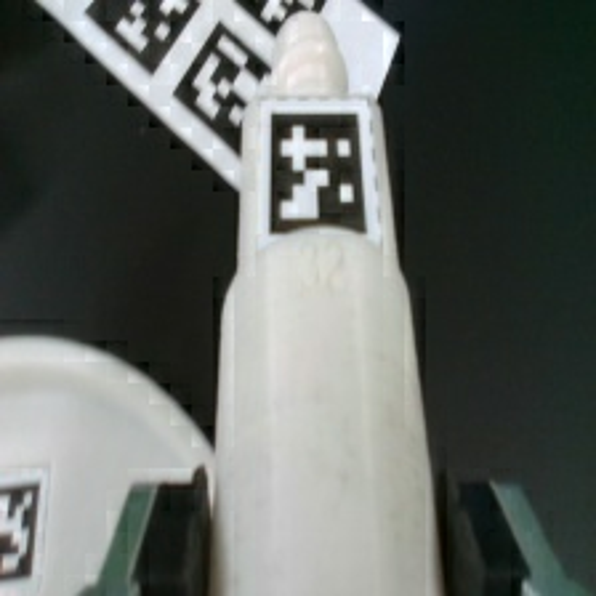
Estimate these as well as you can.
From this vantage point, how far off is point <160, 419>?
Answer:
Looking through the camera, point <160, 419> is about 161 millimeters away.
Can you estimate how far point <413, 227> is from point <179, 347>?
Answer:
A straight line from point <179, 347> to point <413, 227> would be 130 millimeters long.
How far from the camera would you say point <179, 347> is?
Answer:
In this image, the depth of point <179, 347> is roughly 189 millimeters.
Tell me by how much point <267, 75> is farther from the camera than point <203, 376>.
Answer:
With point <203, 376> set to zero depth, point <267, 75> sits at 60 millimeters.
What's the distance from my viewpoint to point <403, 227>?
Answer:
Point <403, 227> sits 232 millimeters from the camera.
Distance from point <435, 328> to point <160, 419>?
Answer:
The vector from point <160, 419> to point <435, 328> has a length of 135 millimeters.
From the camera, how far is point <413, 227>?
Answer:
The camera depth at point <413, 227> is 233 millimeters.
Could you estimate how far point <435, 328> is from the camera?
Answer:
Point <435, 328> sits 215 millimeters from the camera.
